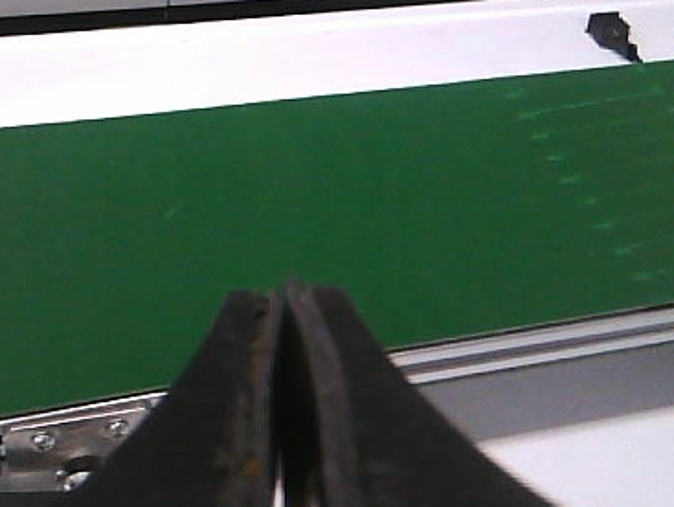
1. Length of the straight line joining the surface at 487,184 and the surface at 204,59?
Options: 12.3cm | 23.4cm | 44.6cm | 6.5cm
23.4cm
2. Less than 90cm from the camera: is that where the surface at 417,61 is?
Options: Yes | No
Yes
3. does the surface at 204,59 sit closer to the lens than the surface at 487,184 does
Options: No | Yes
No
4. What depth does the camera see the surface at 67,0 at?
Options: 17.6cm | 56.6cm | 9.8cm | 31.6cm
56.6cm
5. between the surface at 158,212 and the surface at 392,57 which is further from camera
Options: the surface at 392,57 | the surface at 158,212
the surface at 392,57
6. How far from the camera would you say the surface at 210,309 is?
Options: 34.0cm | 99.2cm | 169.5cm | 58.1cm
34.0cm
7. Any idea how far the surface at 392,57 is from the surface at 158,212?
Options: 53.9cm | 25.5cm
25.5cm
